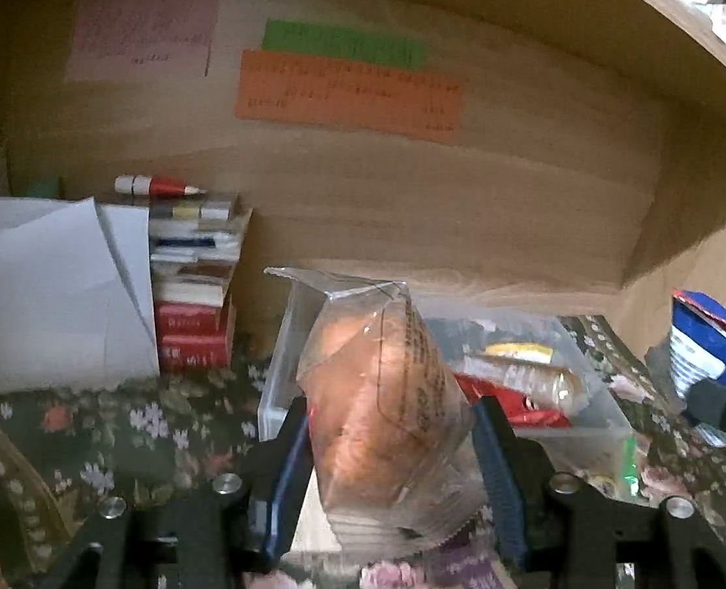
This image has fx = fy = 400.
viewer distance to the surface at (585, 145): 385 mm
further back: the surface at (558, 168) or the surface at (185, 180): The surface at (558, 168)
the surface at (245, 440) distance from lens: 267 mm
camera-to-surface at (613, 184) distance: 416 mm
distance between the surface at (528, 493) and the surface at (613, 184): 479 mm
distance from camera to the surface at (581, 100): 355 mm
